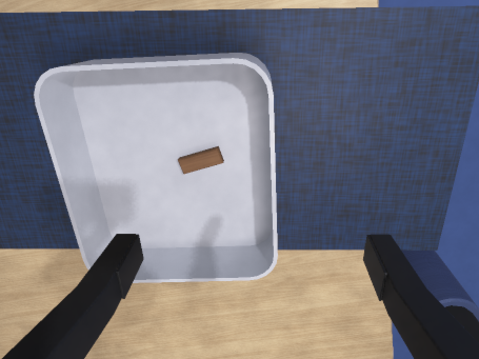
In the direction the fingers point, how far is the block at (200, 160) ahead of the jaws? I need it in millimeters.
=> ~242 millimeters
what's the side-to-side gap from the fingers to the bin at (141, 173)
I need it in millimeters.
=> 142 millimeters left
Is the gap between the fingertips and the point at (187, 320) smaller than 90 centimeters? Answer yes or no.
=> Yes
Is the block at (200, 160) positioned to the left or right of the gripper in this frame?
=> Left
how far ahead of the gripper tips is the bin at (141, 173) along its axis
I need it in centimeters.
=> ~25 centimeters
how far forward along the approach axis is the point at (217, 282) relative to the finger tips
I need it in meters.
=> ~0.25 meters
